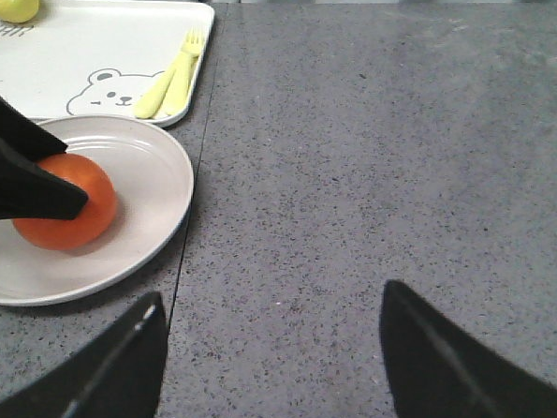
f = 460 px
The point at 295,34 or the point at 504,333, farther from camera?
the point at 295,34
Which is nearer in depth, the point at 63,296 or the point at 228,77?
the point at 63,296
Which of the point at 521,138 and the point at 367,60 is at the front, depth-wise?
the point at 521,138
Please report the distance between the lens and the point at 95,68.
about 0.519 m
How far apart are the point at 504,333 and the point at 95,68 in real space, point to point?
about 0.478 m
